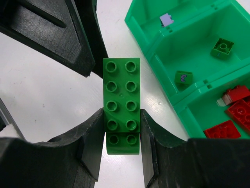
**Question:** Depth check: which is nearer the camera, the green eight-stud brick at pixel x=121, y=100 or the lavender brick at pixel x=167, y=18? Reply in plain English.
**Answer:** The green eight-stud brick is nearer the lens.

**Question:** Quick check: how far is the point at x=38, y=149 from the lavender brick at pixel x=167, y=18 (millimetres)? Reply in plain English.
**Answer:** The distance is about 361 mm.

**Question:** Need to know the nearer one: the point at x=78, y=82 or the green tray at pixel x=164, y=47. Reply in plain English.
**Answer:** The green tray at pixel x=164, y=47, it seems.

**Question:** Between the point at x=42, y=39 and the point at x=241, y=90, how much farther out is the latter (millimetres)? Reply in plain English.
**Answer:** I'd say 160 mm.

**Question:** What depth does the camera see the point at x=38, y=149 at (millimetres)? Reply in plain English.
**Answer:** 43 mm from the camera.

